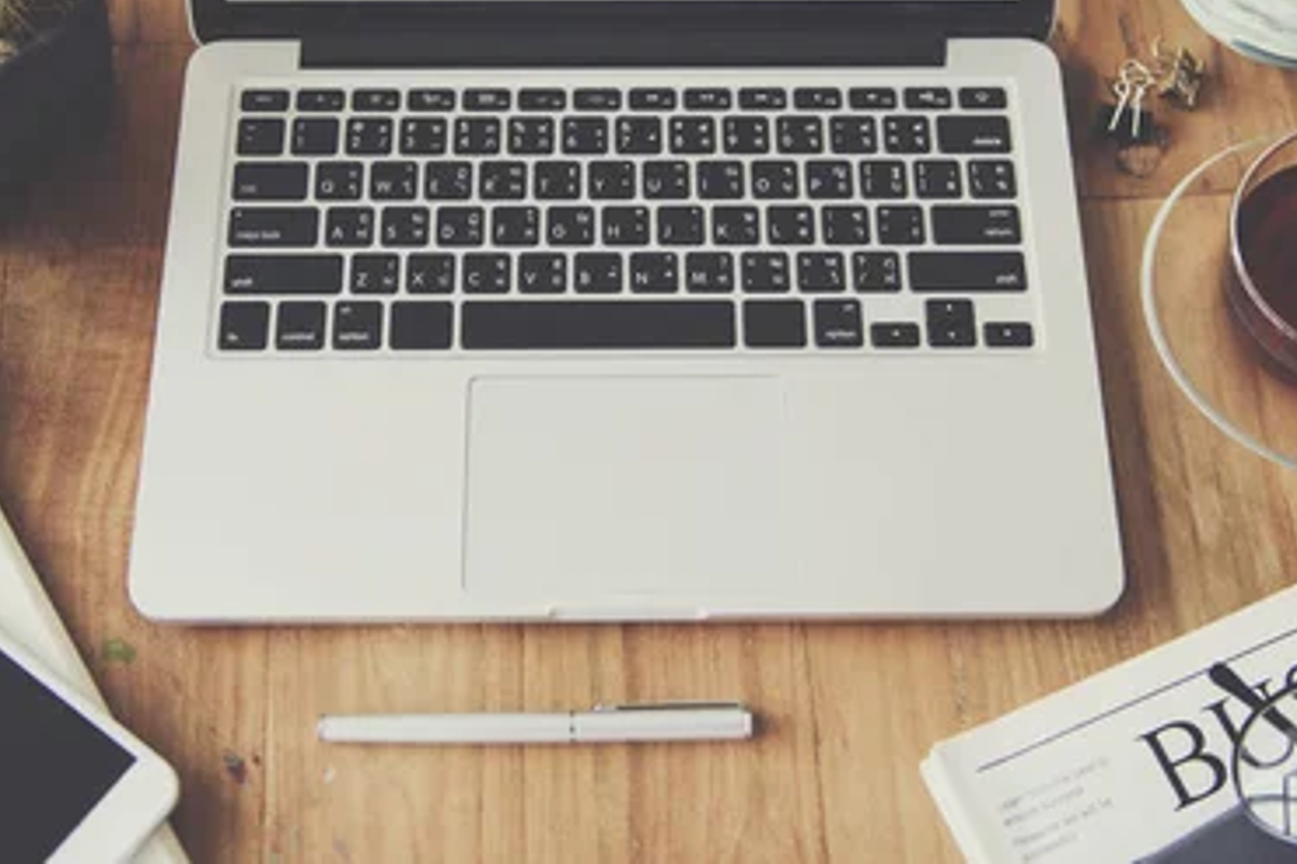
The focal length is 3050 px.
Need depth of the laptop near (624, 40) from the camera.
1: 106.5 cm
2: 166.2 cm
1: 106.5 cm

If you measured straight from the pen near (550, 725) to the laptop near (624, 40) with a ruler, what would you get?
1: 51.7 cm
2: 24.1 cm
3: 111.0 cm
2: 24.1 cm

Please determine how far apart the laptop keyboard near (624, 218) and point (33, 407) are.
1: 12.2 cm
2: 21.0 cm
2: 21.0 cm

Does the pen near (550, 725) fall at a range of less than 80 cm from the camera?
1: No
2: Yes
1: No

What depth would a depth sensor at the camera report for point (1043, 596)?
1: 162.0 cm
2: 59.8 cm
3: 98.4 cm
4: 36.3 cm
3: 98.4 cm

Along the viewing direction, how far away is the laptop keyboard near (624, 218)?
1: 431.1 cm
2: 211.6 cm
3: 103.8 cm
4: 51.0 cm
3: 103.8 cm

